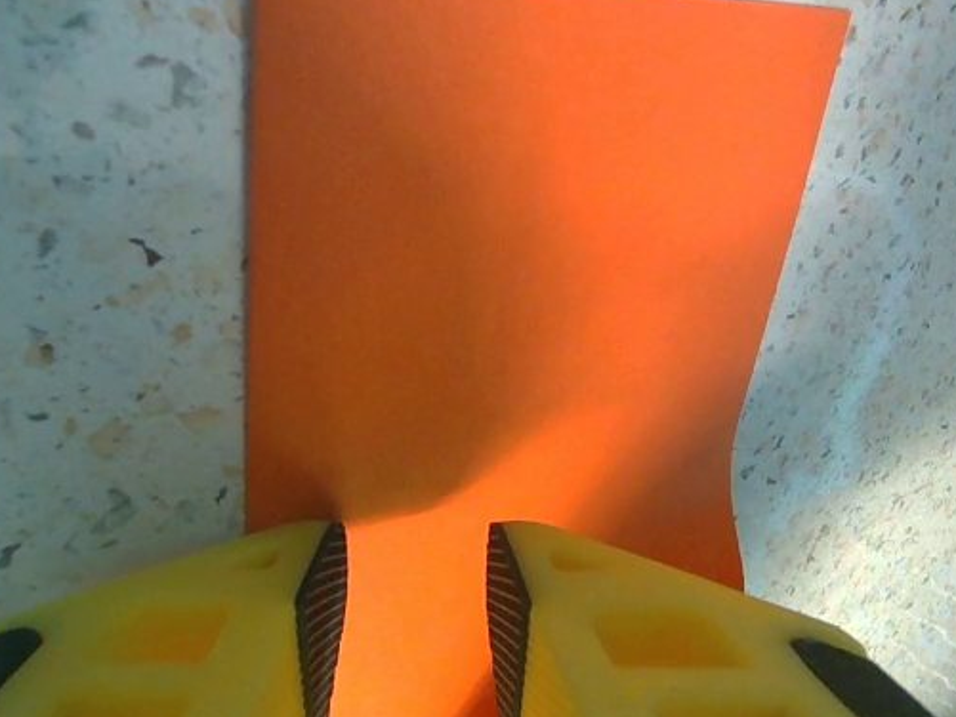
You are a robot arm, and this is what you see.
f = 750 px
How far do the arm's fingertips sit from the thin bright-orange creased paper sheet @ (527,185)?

5 centimetres.

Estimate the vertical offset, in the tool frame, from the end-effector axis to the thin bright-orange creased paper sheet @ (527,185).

4 centimetres up.

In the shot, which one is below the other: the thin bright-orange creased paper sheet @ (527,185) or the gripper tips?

The gripper tips.

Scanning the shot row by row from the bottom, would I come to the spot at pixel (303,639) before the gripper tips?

Yes.

